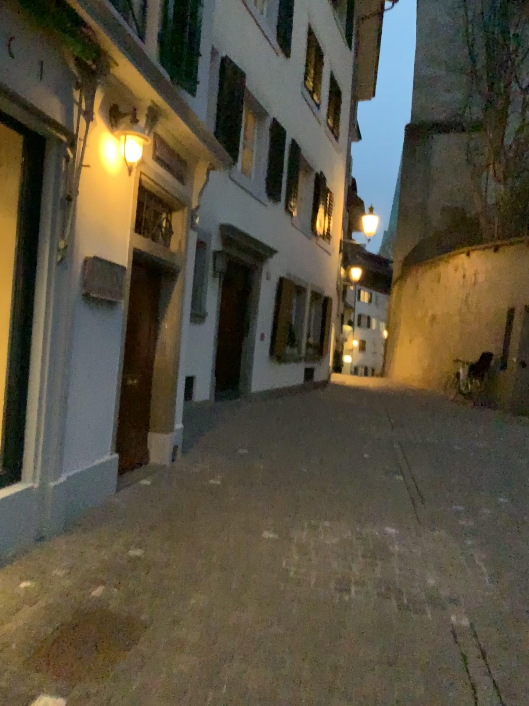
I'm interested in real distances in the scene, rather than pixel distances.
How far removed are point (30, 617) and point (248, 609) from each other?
98 cm

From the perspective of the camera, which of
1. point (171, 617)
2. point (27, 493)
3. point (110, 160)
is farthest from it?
point (110, 160)

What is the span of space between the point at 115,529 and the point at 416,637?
1.91 m

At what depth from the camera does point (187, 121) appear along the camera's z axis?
4.79 metres

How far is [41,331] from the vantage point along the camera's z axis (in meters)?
3.47

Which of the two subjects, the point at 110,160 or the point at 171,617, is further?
the point at 110,160

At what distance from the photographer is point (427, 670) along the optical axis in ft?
8.15

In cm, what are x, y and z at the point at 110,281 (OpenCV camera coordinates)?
(-108, -45, 413)

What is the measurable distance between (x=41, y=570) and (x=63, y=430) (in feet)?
3.03

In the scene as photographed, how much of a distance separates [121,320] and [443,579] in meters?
2.80

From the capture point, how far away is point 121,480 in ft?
15.6

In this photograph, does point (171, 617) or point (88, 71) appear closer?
point (171, 617)

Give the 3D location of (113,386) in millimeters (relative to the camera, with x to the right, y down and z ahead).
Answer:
(-1142, 309, 4469)

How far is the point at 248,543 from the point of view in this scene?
146 inches

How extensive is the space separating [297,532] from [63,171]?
275cm

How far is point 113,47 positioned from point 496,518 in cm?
429

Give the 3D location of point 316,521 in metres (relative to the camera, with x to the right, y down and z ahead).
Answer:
(0.39, 1.28, 4.28)

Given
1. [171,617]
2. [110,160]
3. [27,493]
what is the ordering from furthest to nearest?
[110,160] > [27,493] > [171,617]

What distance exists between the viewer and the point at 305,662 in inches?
96.3

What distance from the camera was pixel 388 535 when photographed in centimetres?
413

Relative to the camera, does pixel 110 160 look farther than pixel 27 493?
Yes

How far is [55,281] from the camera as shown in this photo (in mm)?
3525

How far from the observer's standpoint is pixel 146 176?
4477mm
